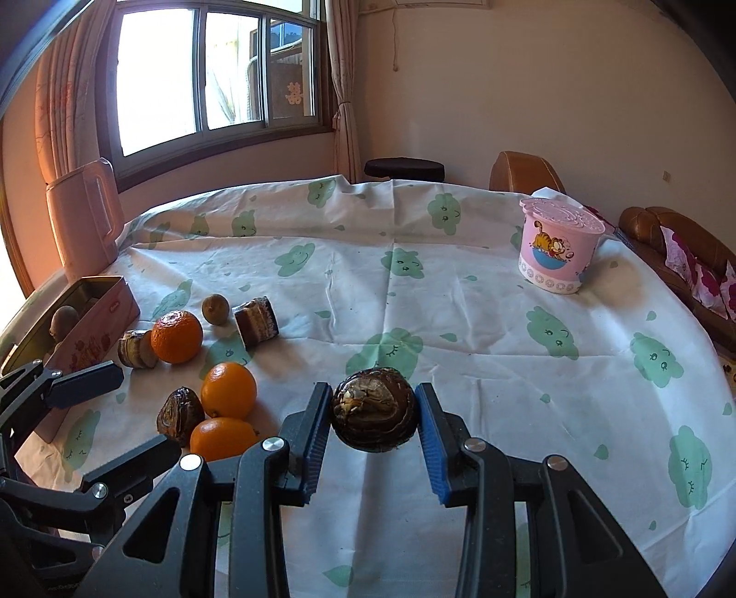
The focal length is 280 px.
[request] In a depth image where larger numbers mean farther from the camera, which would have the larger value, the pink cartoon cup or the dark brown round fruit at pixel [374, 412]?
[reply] The pink cartoon cup.
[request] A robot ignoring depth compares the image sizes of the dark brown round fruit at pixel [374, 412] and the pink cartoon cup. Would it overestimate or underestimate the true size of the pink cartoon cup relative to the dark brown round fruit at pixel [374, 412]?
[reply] Underestimate.
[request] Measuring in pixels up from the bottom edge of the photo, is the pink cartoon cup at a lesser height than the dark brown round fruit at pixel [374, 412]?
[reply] No.
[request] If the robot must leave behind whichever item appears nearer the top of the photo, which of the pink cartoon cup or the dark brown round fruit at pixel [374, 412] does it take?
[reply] The dark brown round fruit.
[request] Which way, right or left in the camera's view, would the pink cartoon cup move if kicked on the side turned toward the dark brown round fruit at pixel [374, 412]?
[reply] Right.
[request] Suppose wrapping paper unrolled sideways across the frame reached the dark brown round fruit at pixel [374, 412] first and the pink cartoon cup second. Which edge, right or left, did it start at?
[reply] Left.
